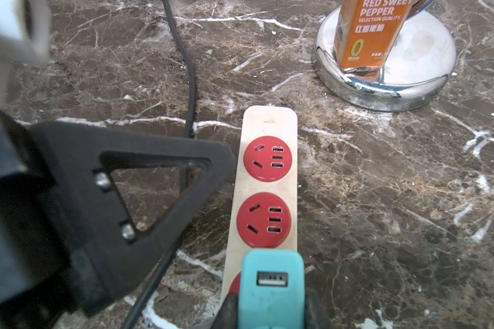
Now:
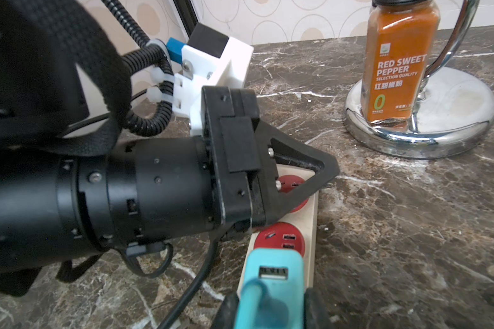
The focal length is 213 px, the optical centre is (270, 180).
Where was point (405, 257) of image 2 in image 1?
[369, 209]
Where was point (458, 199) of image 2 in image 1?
[414, 152]
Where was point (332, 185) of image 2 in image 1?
[304, 139]
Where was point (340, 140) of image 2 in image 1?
[310, 87]
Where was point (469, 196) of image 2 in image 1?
[422, 150]
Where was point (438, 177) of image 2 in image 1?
[399, 131]
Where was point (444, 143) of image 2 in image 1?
[407, 97]
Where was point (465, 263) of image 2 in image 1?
[414, 211]
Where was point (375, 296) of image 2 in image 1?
[344, 245]
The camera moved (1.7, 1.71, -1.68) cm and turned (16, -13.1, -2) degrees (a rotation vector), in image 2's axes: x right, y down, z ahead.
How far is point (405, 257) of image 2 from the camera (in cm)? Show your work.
In image 1: (369, 209)
Lens distortion: small
With the camera's turn undone = (369, 209) rotated by (-16, 13.1, 2) degrees = (448, 290)
Disparity in x = 448 - 405 = 43 px
Pixels from centre = 448 - 270 = 178 px
Depth = (focal length * move right - pixels from centre * move ahead) / disparity = (213 * 1.7 - 178 * (-1.68)) / 43 = (362.1 - (-299.04)) / 43 = 661.14 / 43 = 15.4 cm
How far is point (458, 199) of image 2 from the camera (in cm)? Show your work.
In image 1: (414, 152)
Lens distortion: small
With the camera's turn undone = (414, 152) rotated by (-16, 13.1, 2) degrees = (501, 220)
Disparity in x = 501 - 458 = 43 px
Pixels from centre = 501 - 270 = 231 px
Depth = (focal length * move right - pixels from centre * move ahead) / disparity = (213 * 1.7 - 231 * (-1.68)) / 43 = (362.1 - (-388.08)) / 43 = 750.18 / 43 = 17.4 cm
